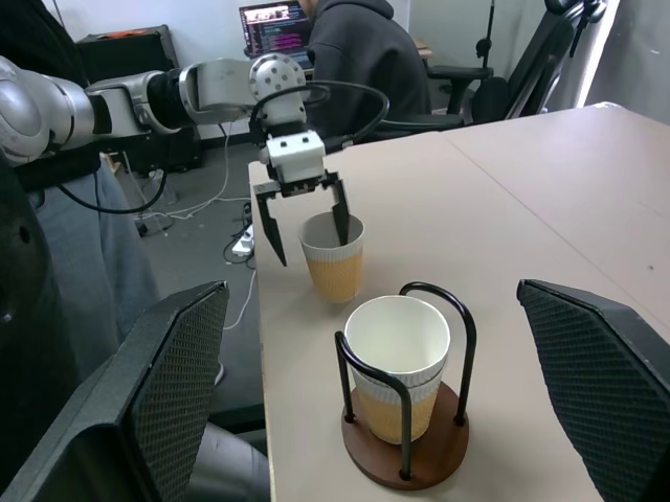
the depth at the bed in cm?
I can't find the bed in this picture.
Where in the image do you see the seated person, and how far from the camera (in cm)?
(x=361, y=47), 104.4 centimetres
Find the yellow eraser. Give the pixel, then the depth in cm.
I can't answer that: there isn't a yellow eraser in the photo.
please estimate depth for the spot at pixel (x=566, y=136)
[cm]
75.0 centimetres
Tell me how far into the scene the spot at pixel (x=24, y=76) sits, measured from the camera. [cm]
32.8 centimetres
